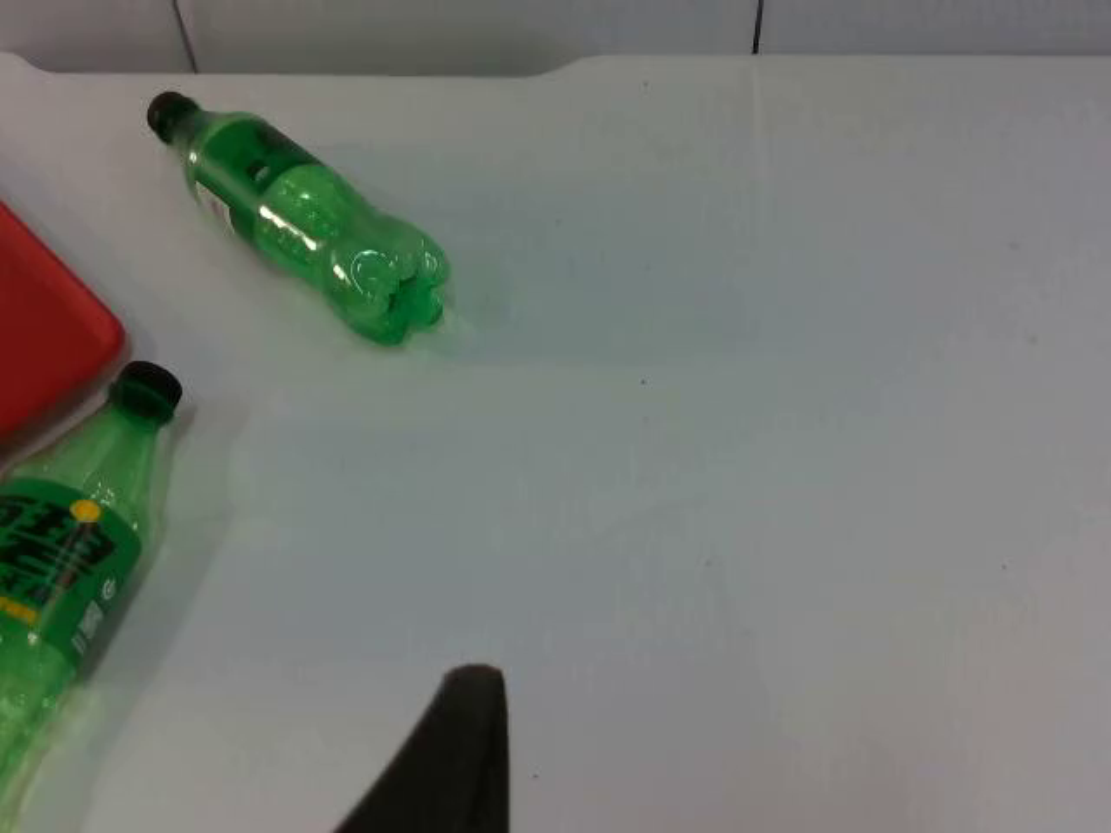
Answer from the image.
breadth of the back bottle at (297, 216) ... 0.058m
